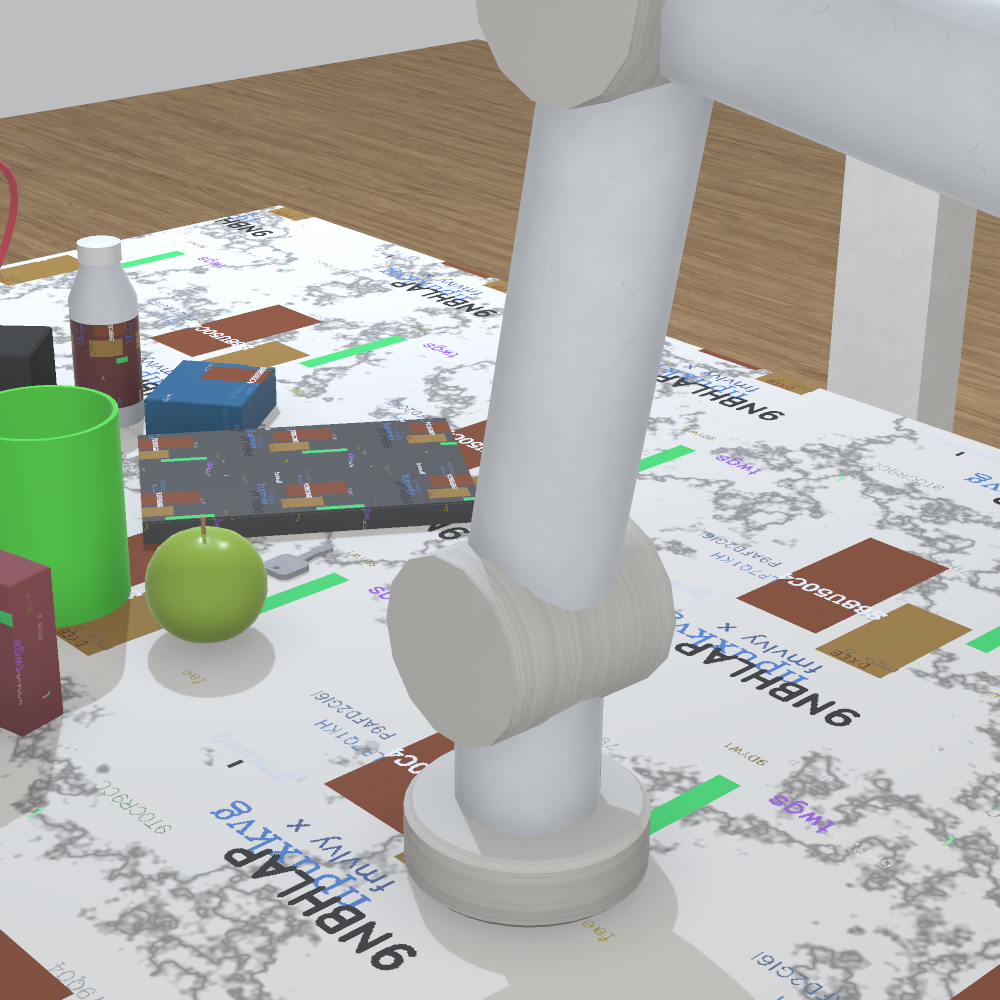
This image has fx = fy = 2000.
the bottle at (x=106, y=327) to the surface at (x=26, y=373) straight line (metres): 0.07
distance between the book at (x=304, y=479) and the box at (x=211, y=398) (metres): 0.13
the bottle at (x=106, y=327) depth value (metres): 1.39
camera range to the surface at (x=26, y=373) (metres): 1.42
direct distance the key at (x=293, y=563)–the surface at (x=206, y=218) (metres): 4.11
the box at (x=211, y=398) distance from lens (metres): 1.39
